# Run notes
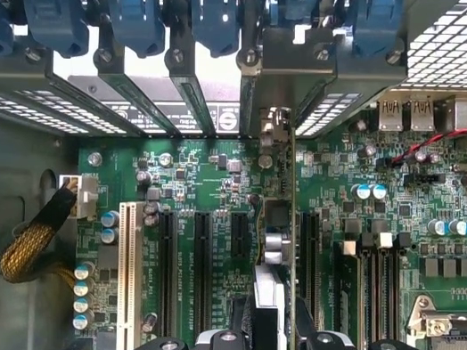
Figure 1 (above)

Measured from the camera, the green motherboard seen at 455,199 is 8.1 in away.
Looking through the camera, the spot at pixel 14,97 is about 4.7 in away.
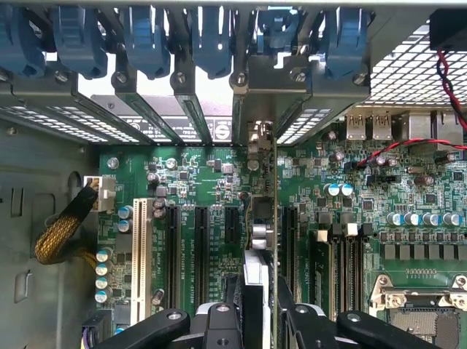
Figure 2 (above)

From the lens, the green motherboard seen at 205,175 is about 8.2 in away.
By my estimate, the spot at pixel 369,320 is 3.9 in from the camera.
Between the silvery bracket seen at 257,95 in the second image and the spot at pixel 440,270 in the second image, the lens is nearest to the silvery bracket seen at 257,95 in the second image.
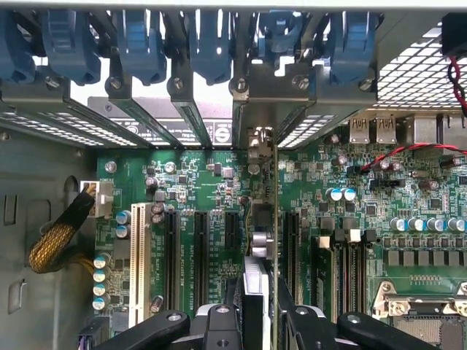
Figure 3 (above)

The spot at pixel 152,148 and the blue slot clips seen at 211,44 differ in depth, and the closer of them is the blue slot clips seen at 211,44.
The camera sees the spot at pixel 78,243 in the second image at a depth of 7.2 in.
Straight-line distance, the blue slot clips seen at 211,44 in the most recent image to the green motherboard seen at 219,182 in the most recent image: 5.1 in.
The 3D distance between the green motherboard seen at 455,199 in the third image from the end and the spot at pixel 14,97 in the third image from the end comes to 9.0 in.
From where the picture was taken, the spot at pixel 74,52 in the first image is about 3.8 in away.
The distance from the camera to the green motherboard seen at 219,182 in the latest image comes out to 8.0 in.
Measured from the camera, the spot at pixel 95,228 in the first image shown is 8.1 in away.
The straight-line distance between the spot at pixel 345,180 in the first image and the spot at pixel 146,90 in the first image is 5.3 in.
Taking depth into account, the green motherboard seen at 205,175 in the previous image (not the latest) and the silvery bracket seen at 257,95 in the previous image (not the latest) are 4.5 in apart.
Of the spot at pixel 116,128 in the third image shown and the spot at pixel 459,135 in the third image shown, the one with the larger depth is the spot at pixel 459,135 in the third image shown.
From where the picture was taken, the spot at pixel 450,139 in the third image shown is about 6.9 in away.
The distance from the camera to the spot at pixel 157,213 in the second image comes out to 7.7 in.
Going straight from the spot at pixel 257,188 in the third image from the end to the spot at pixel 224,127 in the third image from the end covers 1.6 in.
